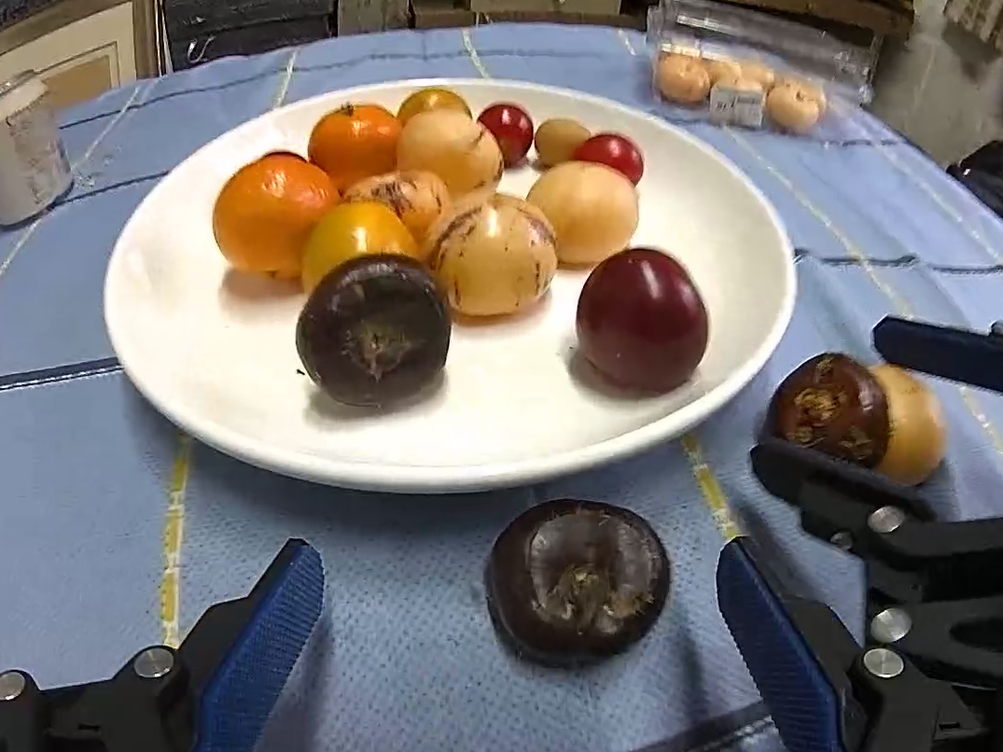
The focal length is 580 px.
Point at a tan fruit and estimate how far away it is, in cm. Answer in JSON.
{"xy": [912, 424], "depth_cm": 15.2}
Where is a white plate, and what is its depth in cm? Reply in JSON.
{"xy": [743, 314], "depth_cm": 18.1}
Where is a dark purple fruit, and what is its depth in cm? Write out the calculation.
Position in the image: (577, 580)
Edges: (485, 583), (670, 583)
Size in the image = 670 - 485 = 185 px
Real size ≈ 4.2 cm
Depth = focal length × real size / size in the image = 580 × 4.2 / 185 = 13.2 cm
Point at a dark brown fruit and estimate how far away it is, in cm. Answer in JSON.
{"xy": [828, 406], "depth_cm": 15.2}
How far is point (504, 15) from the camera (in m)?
1.064
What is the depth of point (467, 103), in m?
0.282
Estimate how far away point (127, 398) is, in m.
0.170
